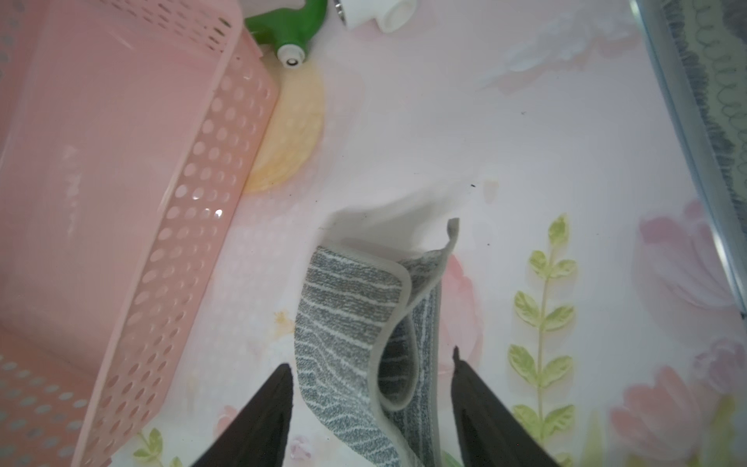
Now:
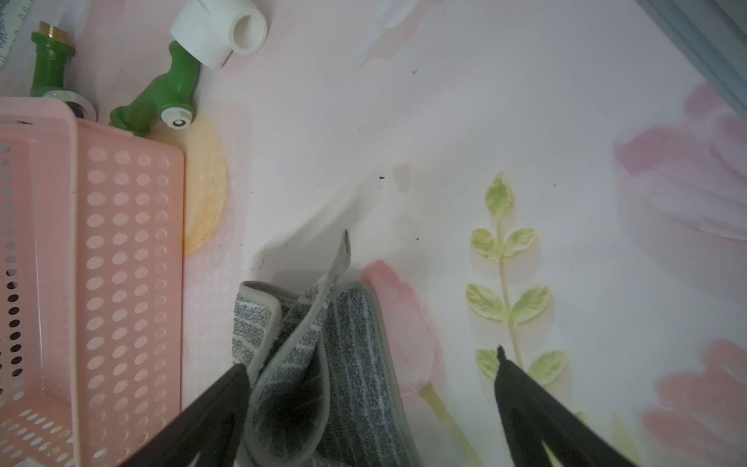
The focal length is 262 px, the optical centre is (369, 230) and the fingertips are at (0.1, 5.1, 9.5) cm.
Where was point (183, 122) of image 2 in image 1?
[295, 63]
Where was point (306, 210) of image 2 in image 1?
[393, 190]
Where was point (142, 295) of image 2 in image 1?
[204, 219]
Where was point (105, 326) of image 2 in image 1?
[170, 240]
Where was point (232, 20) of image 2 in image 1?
[399, 1]
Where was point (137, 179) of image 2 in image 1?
[247, 101]
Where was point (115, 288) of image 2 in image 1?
[191, 203]
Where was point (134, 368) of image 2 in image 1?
[170, 295]
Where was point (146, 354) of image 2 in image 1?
[183, 282]
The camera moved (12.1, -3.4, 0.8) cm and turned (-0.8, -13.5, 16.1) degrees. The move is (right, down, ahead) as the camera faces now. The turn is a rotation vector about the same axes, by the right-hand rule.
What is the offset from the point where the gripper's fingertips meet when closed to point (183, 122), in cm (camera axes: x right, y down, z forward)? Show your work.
Same point in image 1: (295, 63)
Lens distortion: small
With the camera's turn undone = (295, 63) rotated by (0.8, 13.5, -16.1) degrees = (316, 85)
Disparity in x = 316 - 183 = 133 px
Pixels from centre = 316 - 369 = -53 px
Depth = (focal length * move right - pixels from centre * move ahead) / disparity = (262 * 12.1 - (-53) * 0.8) / 133 = (3170.2 - (-42.4)) / 133 = 3212.6 / 133 = 24.2 cm
Right of the camera ≈ -17.3 cm
Down from the camera ≈ -9.3 cm
Offset = (right, down, depth) - fingertips = (-17.3, -9.3, 24.2) - (0.1, 5.1, 9.5) = (-17.4, -14.4, 14.7) cm
Would closing now pinch that exact spot? no
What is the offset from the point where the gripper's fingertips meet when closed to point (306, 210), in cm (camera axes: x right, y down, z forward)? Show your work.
Same point in image 1: (393, 190)
Lens distortion: small
With the camera's turn undone = (393, 190) rotated by (0.8, 13.5, -16.1) degrees = (444, 170)
Disparity in x = 444 - 306 = 138 px
Pixels from centre = 444 - 369 = 75 px
Depth = (focal length * move right - pixels from centre * move ahead) / disparity = (262 * 12.1 - 75 * 0.8) / 138 = (3170.2 - 60) / 138 = 3110.2 / 138 = 22.5 cm
Right of the camera = (x - centre x) * depth / focal length = (306 - 369) * 22.5 / 262 = -5.4 cm
Down from the camera = (y - centre y) * depth / focal length = (210 - 230) * 22.5 / 262 = -1.7 cm
Offset = (right, down, depth) - fingertips = (-5.4, -1.7, 22.5) - (0.1, 5.1, 9.5) = (-5.5, -6.8, 13.0) cm
Would closing now pinch that exact spot? no
